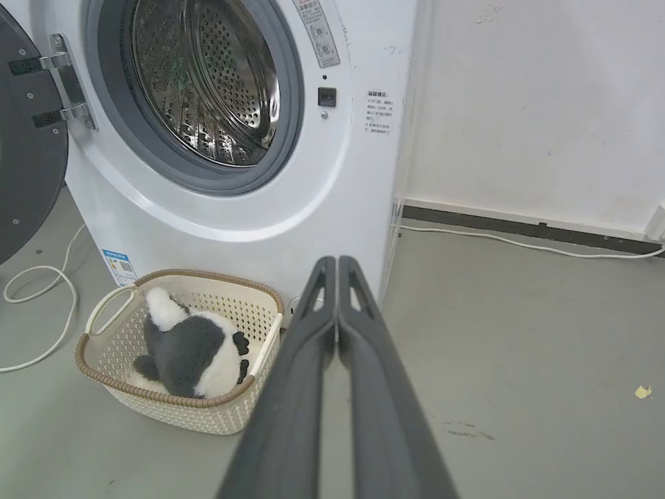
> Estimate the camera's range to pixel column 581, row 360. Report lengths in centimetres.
The depth is 67.4cm.
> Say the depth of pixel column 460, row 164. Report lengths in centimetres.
The depth is 93.7cm.
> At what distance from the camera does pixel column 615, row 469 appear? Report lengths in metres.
It's 0.510m away.
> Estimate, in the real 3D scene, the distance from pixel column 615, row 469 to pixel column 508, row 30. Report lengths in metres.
Around 0.865m, point to point.
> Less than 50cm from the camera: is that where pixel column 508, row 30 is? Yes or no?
no
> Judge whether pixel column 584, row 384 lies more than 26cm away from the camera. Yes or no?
yes
